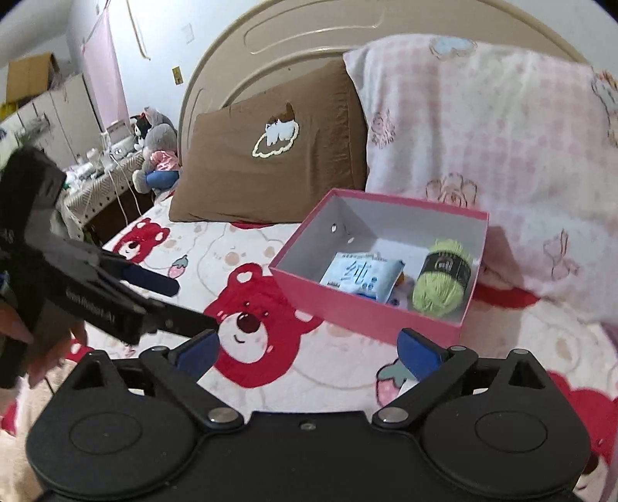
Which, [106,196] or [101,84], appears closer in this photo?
[106,196]

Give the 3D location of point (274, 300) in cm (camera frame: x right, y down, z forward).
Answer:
(-6.0, 6.0, 51.6)

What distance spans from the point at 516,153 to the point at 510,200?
0.075 metres

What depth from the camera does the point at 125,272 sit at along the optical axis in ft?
0.729

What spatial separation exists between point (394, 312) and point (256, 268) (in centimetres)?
34.3

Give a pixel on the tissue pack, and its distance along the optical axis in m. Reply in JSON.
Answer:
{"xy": [361, 274], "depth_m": 0.428}

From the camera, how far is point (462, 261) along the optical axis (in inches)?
14.62

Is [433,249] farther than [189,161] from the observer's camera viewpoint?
No

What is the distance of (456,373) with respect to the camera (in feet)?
0.237

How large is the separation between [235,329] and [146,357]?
0.428m

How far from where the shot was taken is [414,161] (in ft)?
1.458

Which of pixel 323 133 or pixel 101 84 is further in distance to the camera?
pixel 101 84

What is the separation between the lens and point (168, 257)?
72.4 cm

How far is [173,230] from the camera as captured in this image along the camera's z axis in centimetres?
81.8

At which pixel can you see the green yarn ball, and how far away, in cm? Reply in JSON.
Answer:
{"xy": [444, 282], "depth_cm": 35.6}

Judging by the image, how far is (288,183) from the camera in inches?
23.83

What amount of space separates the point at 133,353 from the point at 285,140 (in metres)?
0.554

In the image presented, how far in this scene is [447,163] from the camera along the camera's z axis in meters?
0.411

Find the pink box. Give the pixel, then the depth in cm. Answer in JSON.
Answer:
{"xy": [367, 309], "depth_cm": 35.3}

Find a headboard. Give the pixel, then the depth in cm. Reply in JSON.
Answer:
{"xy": [309, 43], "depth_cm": 50.7}

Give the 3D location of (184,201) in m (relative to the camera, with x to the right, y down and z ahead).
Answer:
(-0.375, -0.199, 0.801)
